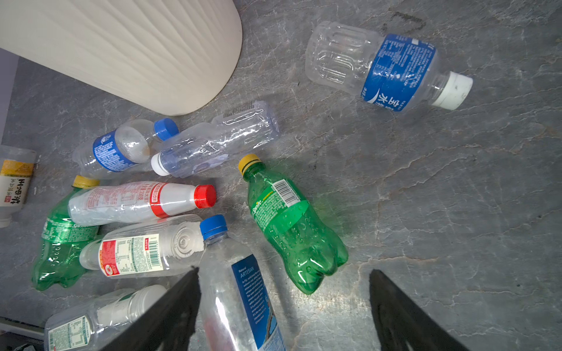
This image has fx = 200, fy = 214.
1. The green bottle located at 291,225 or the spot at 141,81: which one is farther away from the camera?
the spot at 141,81
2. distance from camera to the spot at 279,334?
about 21.6 cm
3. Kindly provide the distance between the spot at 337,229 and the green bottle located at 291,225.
about 7.5 cm
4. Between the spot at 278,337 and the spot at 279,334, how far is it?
about 0.5 cm
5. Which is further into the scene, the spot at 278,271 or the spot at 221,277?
the spot at 278,271
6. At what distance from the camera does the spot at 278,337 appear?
about 21.2 cm
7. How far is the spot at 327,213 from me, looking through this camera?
about 24.5 cm
